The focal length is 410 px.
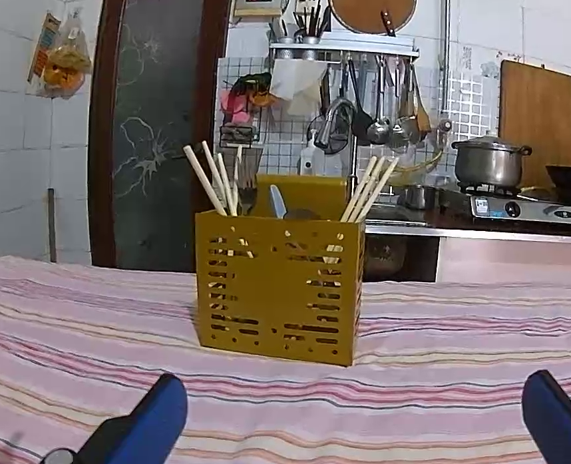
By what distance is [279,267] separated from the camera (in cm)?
36.0

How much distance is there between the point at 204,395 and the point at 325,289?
137mm

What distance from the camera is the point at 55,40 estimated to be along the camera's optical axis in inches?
62.96

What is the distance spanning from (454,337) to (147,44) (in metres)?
1.81

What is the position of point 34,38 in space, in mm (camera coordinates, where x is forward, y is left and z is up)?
(1485, 1196, 890)

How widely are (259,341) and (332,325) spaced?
0.07 m

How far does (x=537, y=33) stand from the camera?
1488mm

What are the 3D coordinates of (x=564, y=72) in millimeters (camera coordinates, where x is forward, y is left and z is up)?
(1504, -1274, 787)

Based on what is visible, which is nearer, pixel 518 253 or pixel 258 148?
pixel 518 253

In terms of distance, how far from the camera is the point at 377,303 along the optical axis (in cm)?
48.4

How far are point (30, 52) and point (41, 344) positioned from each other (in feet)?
5.70

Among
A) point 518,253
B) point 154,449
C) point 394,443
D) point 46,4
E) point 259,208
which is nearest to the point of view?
point 154,449

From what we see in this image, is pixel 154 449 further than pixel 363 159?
No

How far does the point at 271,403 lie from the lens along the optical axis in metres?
0.29

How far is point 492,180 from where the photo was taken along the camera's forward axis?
1238 millimetres

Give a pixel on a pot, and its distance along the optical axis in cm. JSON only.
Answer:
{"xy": [491, 164], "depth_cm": 123.2}

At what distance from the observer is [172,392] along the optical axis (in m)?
0.10

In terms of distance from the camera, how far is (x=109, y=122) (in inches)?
68.68
